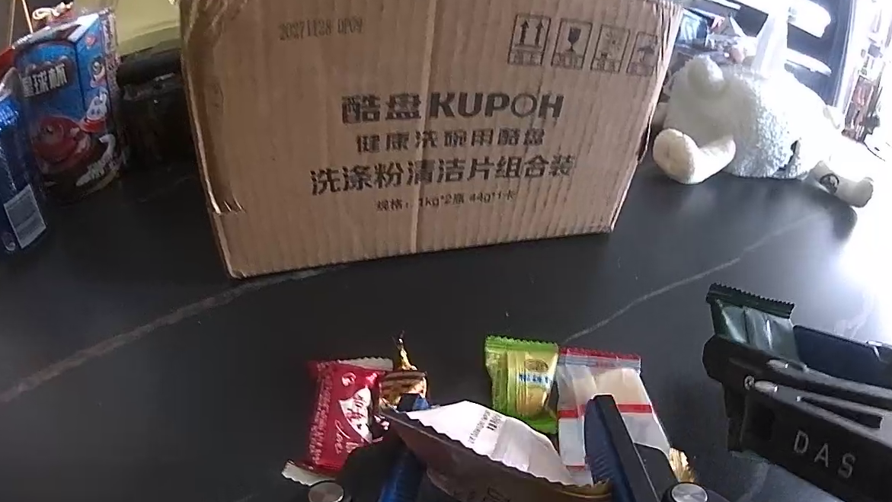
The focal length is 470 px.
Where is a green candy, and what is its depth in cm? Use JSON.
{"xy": [523, 380], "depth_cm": 18.7}
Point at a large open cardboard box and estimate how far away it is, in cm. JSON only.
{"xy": [428, 98], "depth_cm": 19.1}
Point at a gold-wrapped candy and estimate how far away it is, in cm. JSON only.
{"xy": [405, 372], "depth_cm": 18.0}
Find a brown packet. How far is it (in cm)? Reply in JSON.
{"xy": [487, 481], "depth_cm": 9.4}
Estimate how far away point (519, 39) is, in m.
0.186
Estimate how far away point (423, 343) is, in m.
0.210
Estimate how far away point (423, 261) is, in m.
0.251
